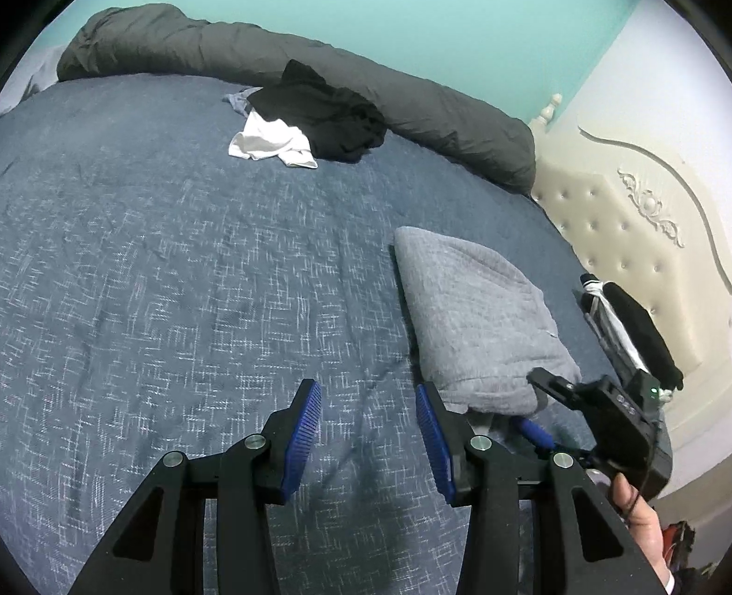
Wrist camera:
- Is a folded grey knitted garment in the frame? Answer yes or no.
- yes
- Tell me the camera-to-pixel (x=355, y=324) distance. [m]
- 0.256 m
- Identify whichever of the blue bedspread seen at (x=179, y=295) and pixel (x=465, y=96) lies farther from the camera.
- pixel (x=465, y=96)
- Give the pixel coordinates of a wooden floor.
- can't see any wooden floor
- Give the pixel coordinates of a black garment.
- (x=329, y=119)
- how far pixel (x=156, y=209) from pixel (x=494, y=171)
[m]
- 1.015 m
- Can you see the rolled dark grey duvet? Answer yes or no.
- yes
